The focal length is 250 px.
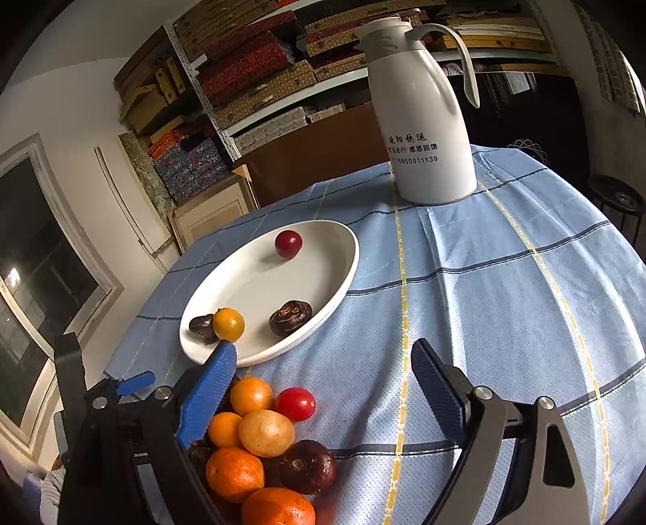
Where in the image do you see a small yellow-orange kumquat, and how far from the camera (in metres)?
(228, 324), 0.252 metres

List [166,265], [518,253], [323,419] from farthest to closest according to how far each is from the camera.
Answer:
[166,265]
[518,253]
[323,419]

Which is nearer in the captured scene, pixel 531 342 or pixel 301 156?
pixel 531 342

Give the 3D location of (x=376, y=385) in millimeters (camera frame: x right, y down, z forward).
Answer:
(40, 85, 177)

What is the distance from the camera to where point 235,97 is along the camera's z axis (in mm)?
927

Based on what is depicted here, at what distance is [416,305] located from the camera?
0.724 feet

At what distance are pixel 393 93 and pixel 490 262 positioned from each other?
254 millimetres

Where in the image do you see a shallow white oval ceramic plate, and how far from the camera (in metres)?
[323, 259], 0.333 metres

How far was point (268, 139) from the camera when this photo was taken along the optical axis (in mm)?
1108

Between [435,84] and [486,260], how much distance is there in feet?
0.80

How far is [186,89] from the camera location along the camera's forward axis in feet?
3.13

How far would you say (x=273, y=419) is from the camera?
14.9cm

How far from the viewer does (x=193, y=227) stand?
4.380ft

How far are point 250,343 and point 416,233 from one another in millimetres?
244

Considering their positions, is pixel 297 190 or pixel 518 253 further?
pixel 297 190

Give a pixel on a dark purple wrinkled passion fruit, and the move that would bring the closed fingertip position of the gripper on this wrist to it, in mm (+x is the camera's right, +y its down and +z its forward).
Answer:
(202, 325), offset (-143, 22, 131)

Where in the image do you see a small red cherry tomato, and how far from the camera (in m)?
(289, 243), 0.348 m

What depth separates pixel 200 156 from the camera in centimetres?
122.4

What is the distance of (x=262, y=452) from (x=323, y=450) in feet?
0.14

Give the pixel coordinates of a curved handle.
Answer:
(467,65)

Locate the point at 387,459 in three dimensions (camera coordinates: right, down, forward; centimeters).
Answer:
(4.1, 12.1, 12.6)

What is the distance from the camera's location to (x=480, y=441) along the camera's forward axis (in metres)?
0.05
